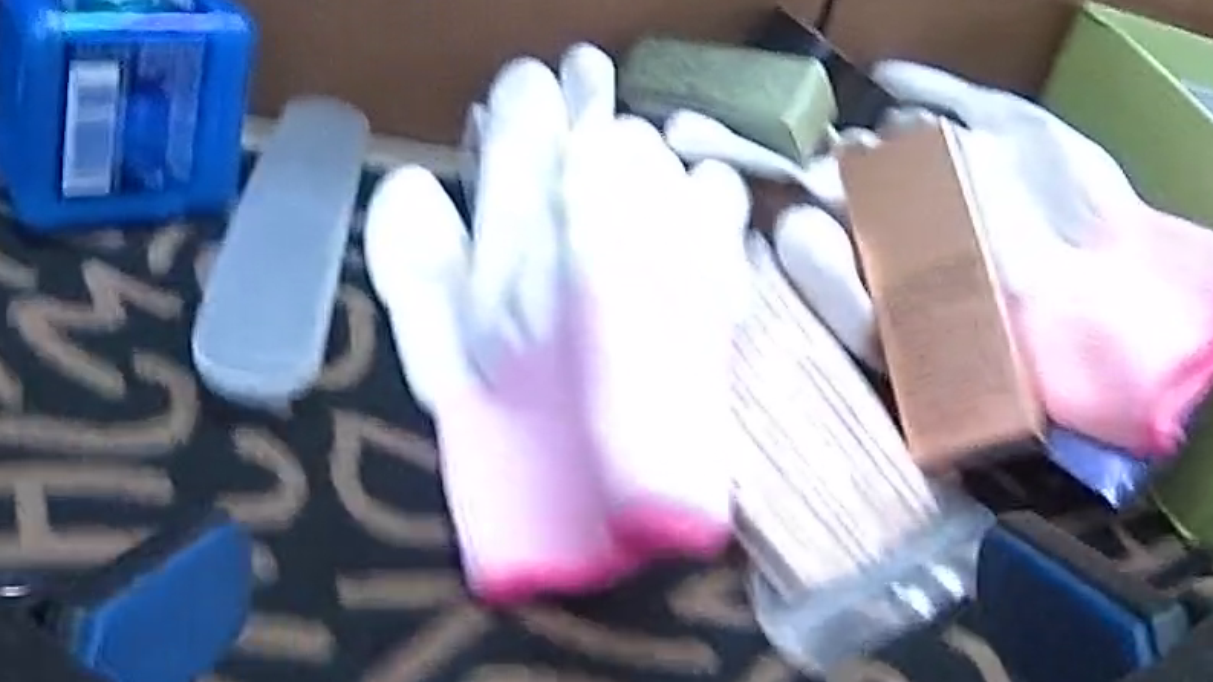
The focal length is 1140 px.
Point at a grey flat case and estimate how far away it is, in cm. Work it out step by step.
Location: (286, 246)
Endpoints: (222, 238), (343, 265)
Span in the image = √((343 − 222)² + (265 − 238)²) = 124 px
Real span ≈ 3.0 cm
Distance from the camera = focal length × real span ÷ span in the image = 1140 × 3.0 ÷ 124 = 27.6 cm
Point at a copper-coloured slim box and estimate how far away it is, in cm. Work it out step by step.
Location: (952, 292)
Endpoints: (873, 305), (997, 277)
Span in the image = √((997 − 873)² + (305 − 277)²) = 127 px
Real span ≈ 3.1 cm
Distance from the camera = focal length × real span ÷ span in the image = 1140 × 3.1 ÷ 127 = 27.8 cm
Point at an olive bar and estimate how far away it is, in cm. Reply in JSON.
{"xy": [730, 94], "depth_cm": 30.9}
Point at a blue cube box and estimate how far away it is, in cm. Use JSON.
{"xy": [118, 94], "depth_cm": 24.6}
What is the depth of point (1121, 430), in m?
0.24
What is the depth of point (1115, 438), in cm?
24.6
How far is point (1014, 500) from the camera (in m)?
0.27
